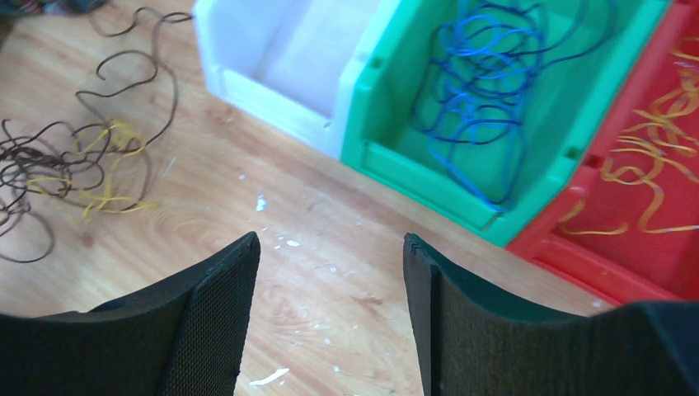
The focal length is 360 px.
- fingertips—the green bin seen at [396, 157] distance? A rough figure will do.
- 9 cm away.
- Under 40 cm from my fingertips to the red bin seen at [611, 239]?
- Yep.
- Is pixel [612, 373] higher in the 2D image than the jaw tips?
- Nope.
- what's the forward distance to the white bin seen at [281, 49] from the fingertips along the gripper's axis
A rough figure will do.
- Roughly 20 cm ahead of the tips.
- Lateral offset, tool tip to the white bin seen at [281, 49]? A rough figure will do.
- 5 cm left or so.
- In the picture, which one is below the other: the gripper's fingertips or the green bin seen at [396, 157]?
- The gripper's fingertips appear below the green bin seen at [396, 157] in the picture.
